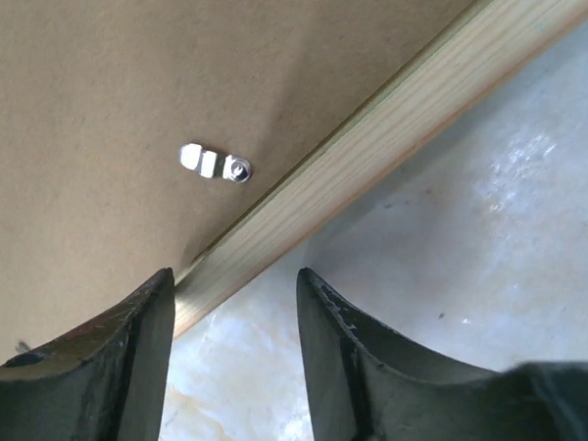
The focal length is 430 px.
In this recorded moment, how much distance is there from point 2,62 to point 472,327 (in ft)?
0.613

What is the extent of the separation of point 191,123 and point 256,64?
0.093ft

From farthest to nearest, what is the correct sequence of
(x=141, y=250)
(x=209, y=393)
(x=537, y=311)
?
(x=209, y=393)
(x=141, y=250)
(x=537, y=311)

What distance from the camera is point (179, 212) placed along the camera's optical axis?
0.147 metres

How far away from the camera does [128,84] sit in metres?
0.132

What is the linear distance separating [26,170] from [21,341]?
103 mm

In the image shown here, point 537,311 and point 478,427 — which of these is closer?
point 478,427

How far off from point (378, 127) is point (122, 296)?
128 mm

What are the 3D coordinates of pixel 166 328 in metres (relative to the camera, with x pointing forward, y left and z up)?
(0.119, 0.037, -0.031)

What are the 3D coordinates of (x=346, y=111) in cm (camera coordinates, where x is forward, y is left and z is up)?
(11.8, -1.4, 3.0)

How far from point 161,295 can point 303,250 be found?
5.4 centimetres

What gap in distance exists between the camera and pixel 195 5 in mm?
118

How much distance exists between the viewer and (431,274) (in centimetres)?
13.9

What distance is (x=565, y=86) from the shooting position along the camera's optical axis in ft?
0.359

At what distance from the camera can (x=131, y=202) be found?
151mm

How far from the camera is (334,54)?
0.372 ft

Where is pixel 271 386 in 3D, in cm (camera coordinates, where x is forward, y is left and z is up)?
(18.0, 1.0, -7.0)

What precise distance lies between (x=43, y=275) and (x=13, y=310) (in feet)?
0.127

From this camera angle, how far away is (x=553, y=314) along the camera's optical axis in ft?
0.438

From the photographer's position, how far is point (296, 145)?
0.126 meters

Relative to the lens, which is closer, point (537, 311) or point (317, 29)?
point (317, 29)

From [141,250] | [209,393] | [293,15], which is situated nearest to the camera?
[293,15]

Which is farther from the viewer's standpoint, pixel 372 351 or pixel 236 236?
pixel 236 236
